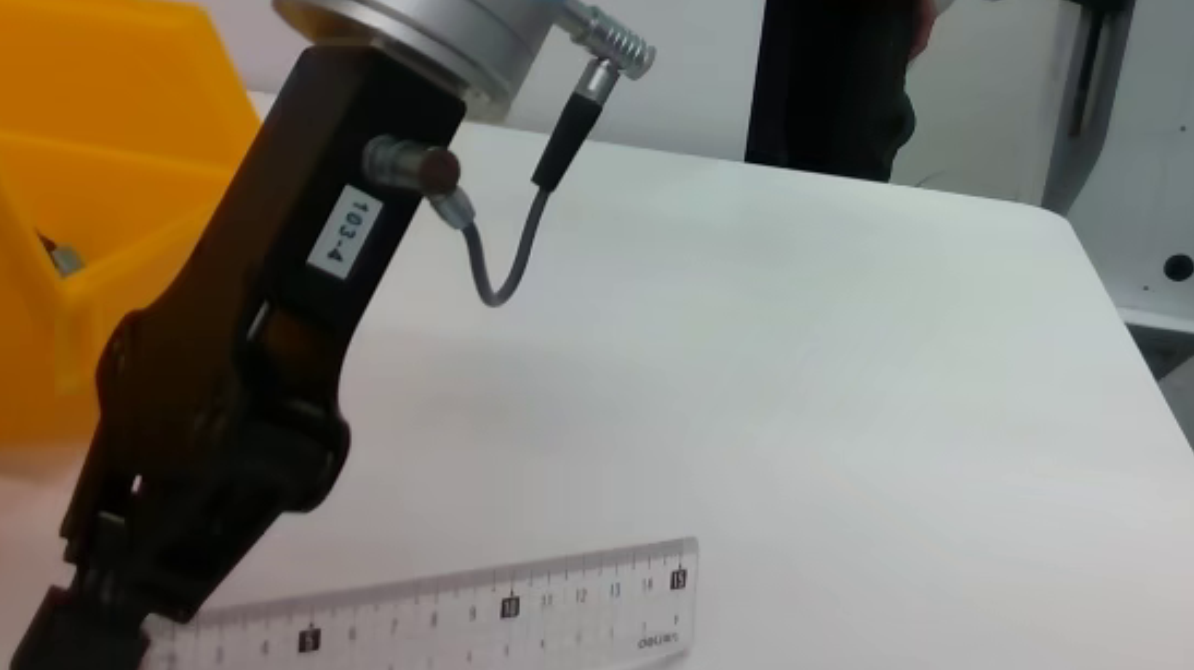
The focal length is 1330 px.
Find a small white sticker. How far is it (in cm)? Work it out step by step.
Position in the image: (345, 232)
Opposite edges: (327, 270), (366, 192)
Size in the image = √((366 - 327)² + (270 - 192)²) = 87 px
True size ≈ 1.8 cm
Distance = focal length × true size / size in the image = 1330 × 1.8 / 87 = 27.5 cm
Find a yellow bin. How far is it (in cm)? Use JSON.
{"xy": [118, 112], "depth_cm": 50.7}
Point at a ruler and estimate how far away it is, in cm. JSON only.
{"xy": [612, 607], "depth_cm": 34.9}
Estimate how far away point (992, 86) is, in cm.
260.5
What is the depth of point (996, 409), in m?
0.525
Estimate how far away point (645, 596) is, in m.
0.354
